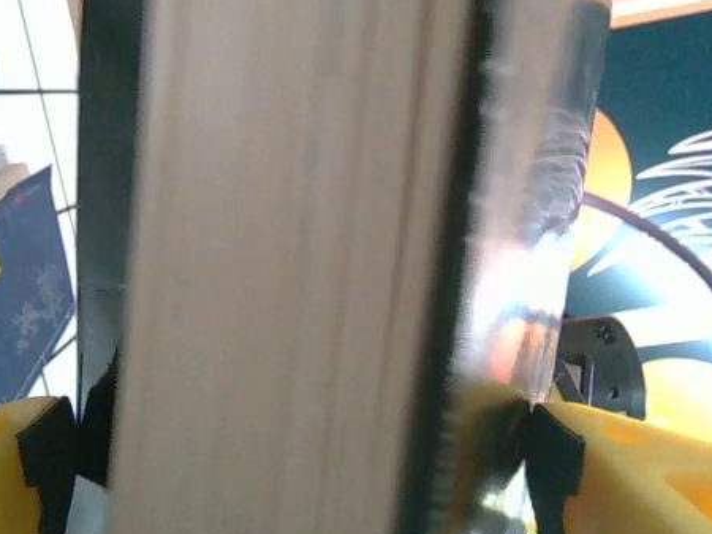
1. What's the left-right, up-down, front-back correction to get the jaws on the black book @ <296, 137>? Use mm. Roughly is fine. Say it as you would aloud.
left by one millimetre; up by fifty-three millimetres; back by sixteen millimetres
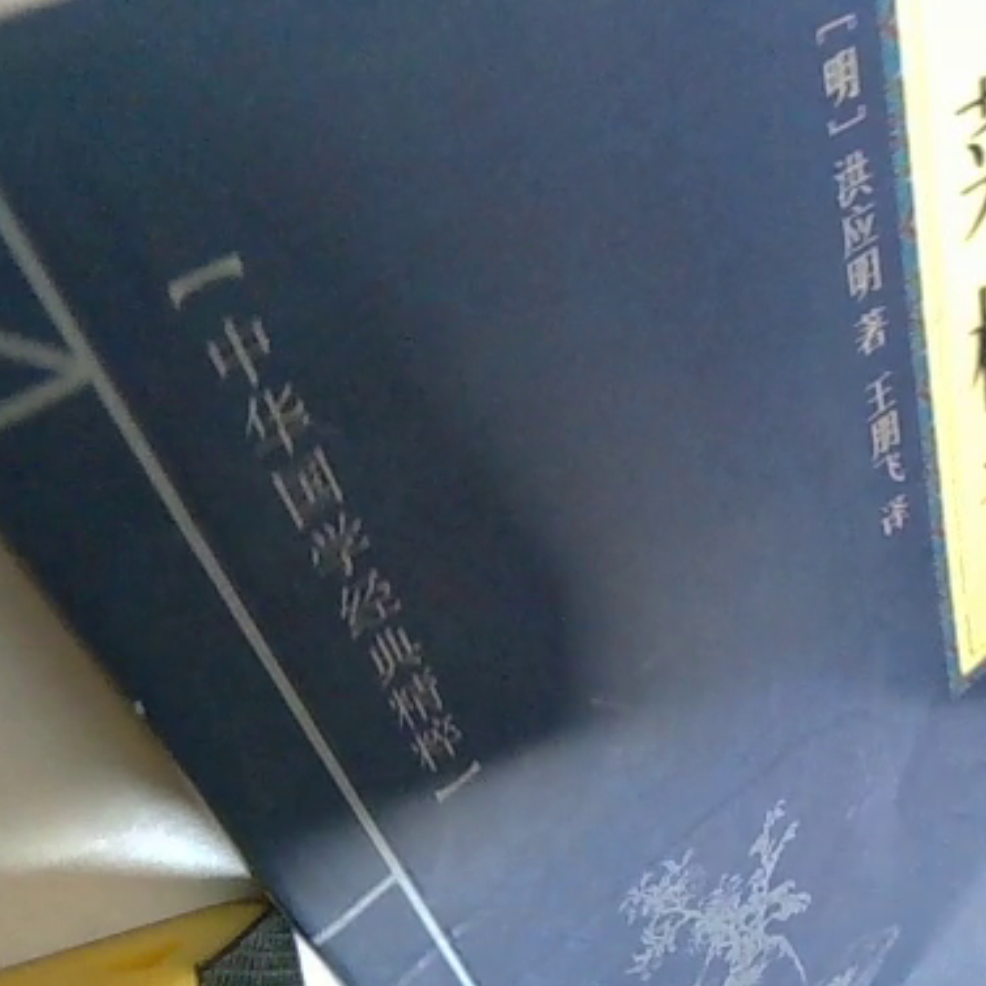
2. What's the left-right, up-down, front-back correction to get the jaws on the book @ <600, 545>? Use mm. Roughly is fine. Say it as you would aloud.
left by five millimetres; up by thirty-three millimetres; forward by seventeen millimetres
